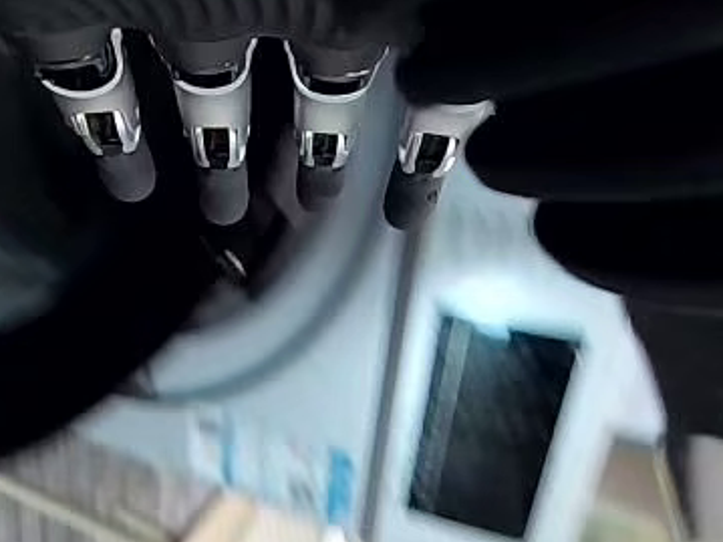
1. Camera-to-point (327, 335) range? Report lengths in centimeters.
42.4 cm
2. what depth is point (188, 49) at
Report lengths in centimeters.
11.2 cm
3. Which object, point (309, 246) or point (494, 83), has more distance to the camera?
point (309, 246)
